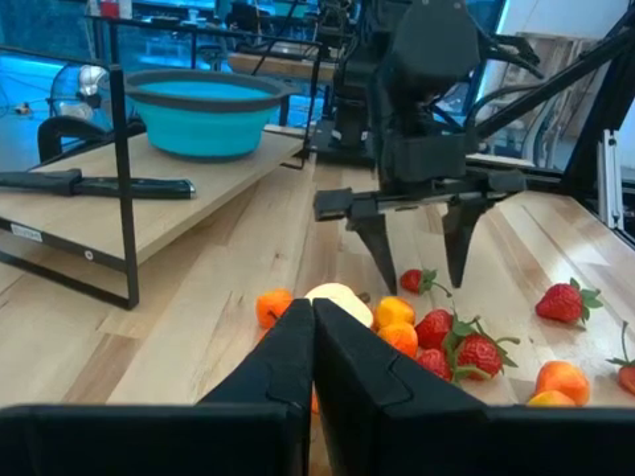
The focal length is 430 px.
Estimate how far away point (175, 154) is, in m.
0.517
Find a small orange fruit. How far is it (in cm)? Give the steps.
Location: (273, 302)
Opposite edges: (258, 320), (284, 290)
Size in pixels = sqrt((284 - 258)**2 + (320 - 290)**2) = 40 px
True size ~ 3.0 cm
Distance from the camera = focal length * true size / size in pixels = 430 * 3.0 / 40 = 32.2 cm
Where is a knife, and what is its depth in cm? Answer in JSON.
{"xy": [65, 183], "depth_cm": 40.3}
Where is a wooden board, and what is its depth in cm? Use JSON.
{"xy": [80, 218], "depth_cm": 37.0}
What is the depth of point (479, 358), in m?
0.298
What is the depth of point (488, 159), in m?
0.746
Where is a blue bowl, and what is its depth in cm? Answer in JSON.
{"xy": [205, 110], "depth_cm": 46.0}
